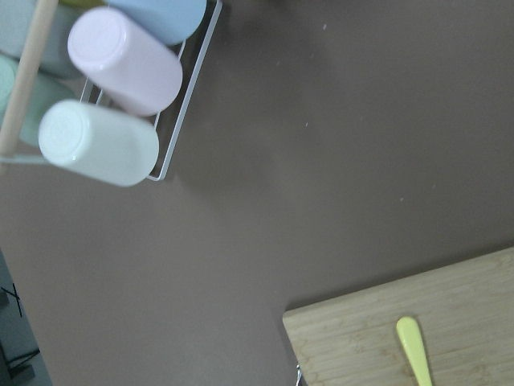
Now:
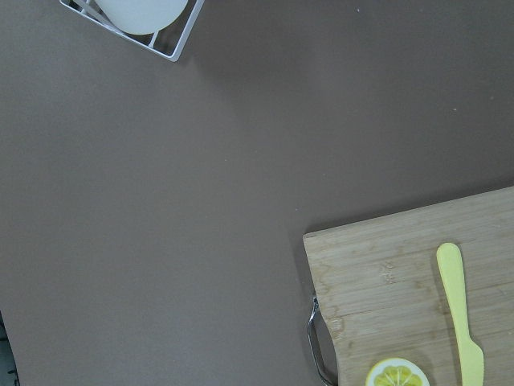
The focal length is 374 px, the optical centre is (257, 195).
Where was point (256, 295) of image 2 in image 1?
[251, 364]
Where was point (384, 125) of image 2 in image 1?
[341, 216]
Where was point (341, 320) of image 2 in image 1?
[322, 384]
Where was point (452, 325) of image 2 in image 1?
[418, 385]
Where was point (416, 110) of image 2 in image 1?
[368, 201]
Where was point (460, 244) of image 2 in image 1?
[417, 316]
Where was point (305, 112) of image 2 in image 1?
[273, 210]
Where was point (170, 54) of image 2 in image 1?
[158, 175]
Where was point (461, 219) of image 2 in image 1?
[415, 295]
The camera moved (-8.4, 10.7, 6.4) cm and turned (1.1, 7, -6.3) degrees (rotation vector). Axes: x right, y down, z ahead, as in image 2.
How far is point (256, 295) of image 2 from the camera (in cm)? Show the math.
Match in image 1: (251, 364)
Lens distortion: small
Corrected for the turn = (251, 364) rotated by (-1.1, -7, 6.3) degrees = (185, 371)
Parallax in y = 371 - 295 = 76 px
Pixels from centre = 371 - 195 = 176 px
Depth = (focal length × move down - pixels from centre × move ahead) / parallax = (374 × 10.7 - 176 × 6.4) / 76 = (4001.8 - 1126.4) / 76 = 2875.4 / 76 = 37.8 cm
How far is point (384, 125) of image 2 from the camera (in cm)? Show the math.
Match in image 1: (341, 216)
Lens distortion: small
Corrected for the turn = (341, 216) rotated by (-1.1, -7, 6.3) degrees = (291, 229)
Parallax in y = 229 - 125 = 104 px
Pixels from centre = 229 - 195 = 34 px
Depth = (focal length × move down - pixels from centre × move ahead) / parallax = (374 × 10.7 - 34 × 6.4) / 104 = (4001.8 - 217.6) / 104 = 3784.2 / 104 = 36.4 cm
